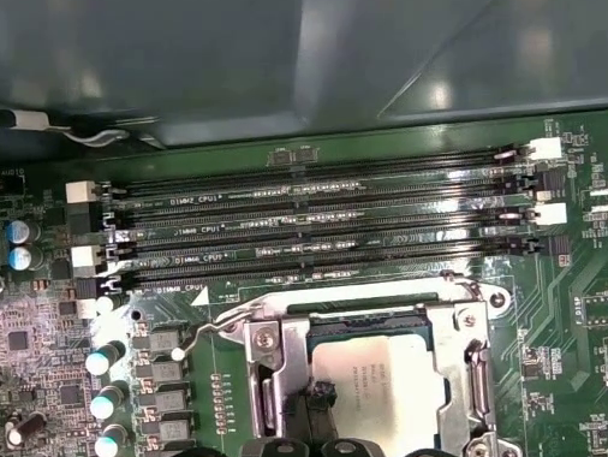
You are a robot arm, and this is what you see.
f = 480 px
does the camera sit more than 0.077 m from the point at [466, 170] Answer: Yes
Tell me if the point at [6, 410] is nearer to the camera than 0.07 m. Answer: No
Looking at this photo, what's the depth of the point at [310, 9]? Answer: 0.08 m
Length of the straight line joining the point at [466, 170] and the point at [434, 314]? Answer: 0.05 m
The point at [434, 314] closer than 0.1 m to the lens? Answer: No
Distance, the point at [112, 173] to the point at [310, 9]? Answer: 0.11 m
Depth estimate for the point at [445, 356], please. Answer: 0.16 m
More than 0.25 m between the camera and the point at [145, 363]? Answer: No
